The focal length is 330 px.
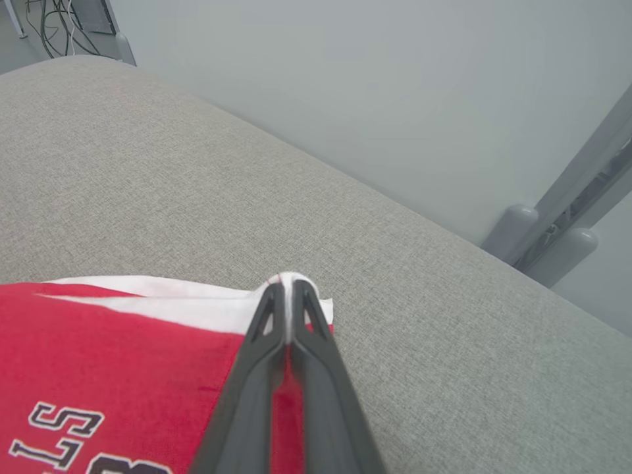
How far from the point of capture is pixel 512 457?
0.15 m

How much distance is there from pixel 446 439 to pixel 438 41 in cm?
42.6

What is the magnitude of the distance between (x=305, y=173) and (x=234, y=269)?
12.1cm

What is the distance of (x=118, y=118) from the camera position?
0.31 meters

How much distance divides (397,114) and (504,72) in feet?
0.45

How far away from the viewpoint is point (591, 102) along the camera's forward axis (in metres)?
0.36

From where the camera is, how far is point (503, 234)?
19.24 inches

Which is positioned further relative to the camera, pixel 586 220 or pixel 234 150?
pixel 586 220

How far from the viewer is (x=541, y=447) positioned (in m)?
0.15

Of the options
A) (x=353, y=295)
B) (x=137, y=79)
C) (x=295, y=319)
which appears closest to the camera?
(x=295, y=319)

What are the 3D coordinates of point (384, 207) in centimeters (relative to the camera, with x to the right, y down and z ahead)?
(5.5, -2.3, 27.1)

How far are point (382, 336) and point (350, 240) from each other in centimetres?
7.3

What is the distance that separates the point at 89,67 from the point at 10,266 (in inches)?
12.59

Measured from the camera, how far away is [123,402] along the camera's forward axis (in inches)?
4.85

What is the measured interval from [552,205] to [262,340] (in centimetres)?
48.6

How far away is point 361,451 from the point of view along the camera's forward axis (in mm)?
53

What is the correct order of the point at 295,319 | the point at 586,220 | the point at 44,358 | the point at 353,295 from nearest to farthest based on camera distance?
the point at 295,319 < the point at 44,358 < the point at 353,295 < the point at 586,220

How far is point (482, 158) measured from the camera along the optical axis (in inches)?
18.04

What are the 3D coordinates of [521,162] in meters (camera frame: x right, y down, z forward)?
(0.254, -0.091, 0.434)

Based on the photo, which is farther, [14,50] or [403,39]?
[14,50]

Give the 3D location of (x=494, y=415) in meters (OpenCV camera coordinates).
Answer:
(0.088, 0.089, 0.160)

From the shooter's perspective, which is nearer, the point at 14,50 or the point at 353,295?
the point at 353,295

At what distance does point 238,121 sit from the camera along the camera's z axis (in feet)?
1.08
